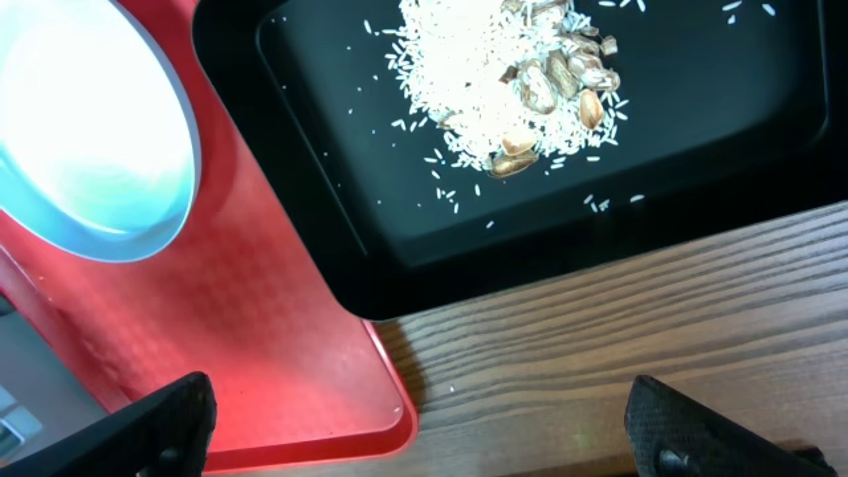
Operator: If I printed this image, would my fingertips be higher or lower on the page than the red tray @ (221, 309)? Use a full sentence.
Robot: The fingertips are lower in the image.
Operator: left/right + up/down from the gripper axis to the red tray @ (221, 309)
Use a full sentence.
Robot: To center the red tray @ (221, 309) on the tool axis, the gripper moves 0.15 m to the left and 0.11 m down.
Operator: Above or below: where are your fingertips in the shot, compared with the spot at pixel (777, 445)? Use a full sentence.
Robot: The fingertips appear above the spot at pixel (777, 445) in the shot.
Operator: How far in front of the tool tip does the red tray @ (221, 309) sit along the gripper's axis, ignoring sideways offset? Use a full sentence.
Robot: Along where the gripper points, the separation between its tips and the red tray @ (221, 309) is 0.20 m.
